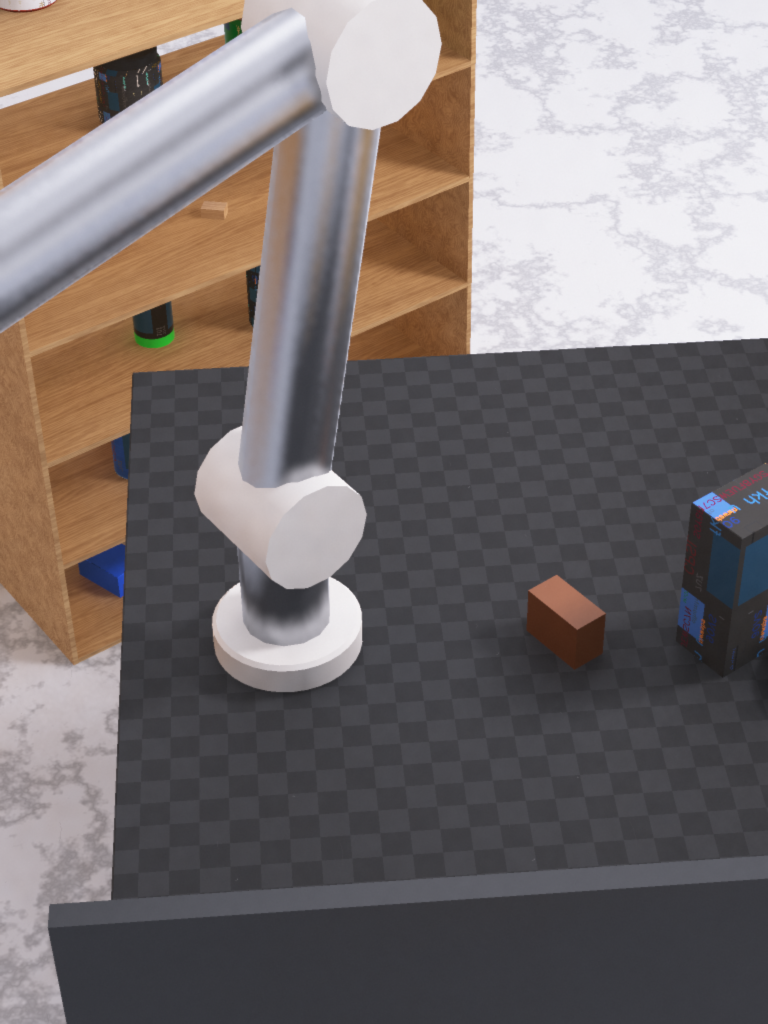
1. What distance separates the block seen at (565, 622) from the camera? Round it.
1.8 m
2. The box seen at (727, 575) — depth? Round it.
1.8 m
3. How far is the spot at pixel (732, 611) from me, looking through this camera? Round it.
1.8 m
4. Find how much deeper the spot at pixel (215, 427) is than the spot at pixel (214, 489) in this image. Round it.
0.4 m
5. Please determine how far apart the spot at pixel (215, 427) and the block seen at (565, 622) are. Round it.
0.5 m
6. Which is nearer in depth, the spot at pixel (537, 208) or the spot at pixel (705, 544)?
the spot at pixel (705, 544)
7. Camera-to-spot at pixel (403, 473) range? Round it.
2.1 m
